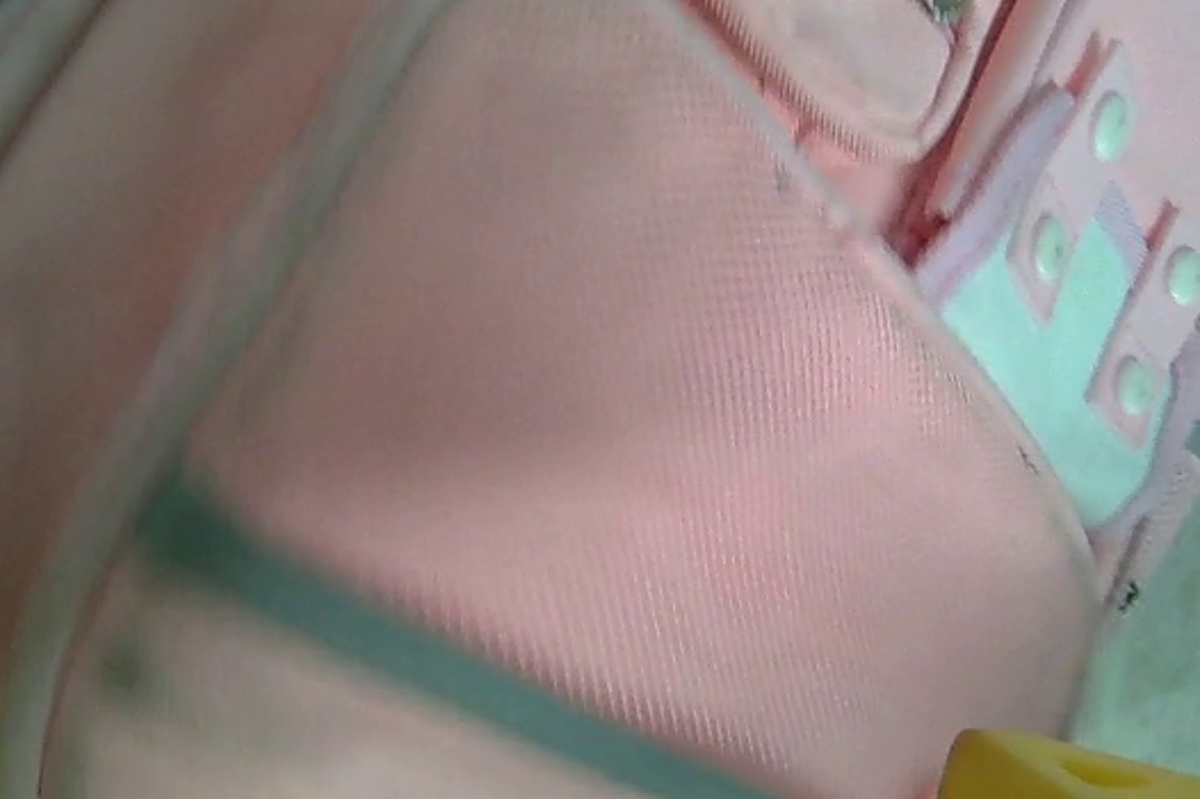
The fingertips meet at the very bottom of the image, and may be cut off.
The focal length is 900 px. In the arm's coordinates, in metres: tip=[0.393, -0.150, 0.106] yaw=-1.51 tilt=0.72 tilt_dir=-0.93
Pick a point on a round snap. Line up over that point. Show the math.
Round snap: at (1114, 110)
Going straight down, the gripper lands at: (377, 701)
Error right in the image ≈ 0.178 m
Error up in the image ≈ 0.099 m
Image right, in the arm's axes = (cos(yaw), sin(yaw)) = (cos(-1.51), sin(-1.51)) = (0.061, -0.998)
Image up, in the arm's axes = (-sin(yaw), cos(yaw)) = (0.998, 0.061)
Move = error right · image right + error up · image up = 0.178 · (0.061, -0.998) + 0.099 · (0.998, 0.061) = (0.110, -0.172) m
Goal = tip + move = (0.393, -0.150) + (0.110, -0.172) = (0.503, -0.322) m
Length of the move = √(0.110² + (-0.172)²) = 0.204 m
Lined up already (within 0.02 m)? 0.204 ≥ 0.02, so no
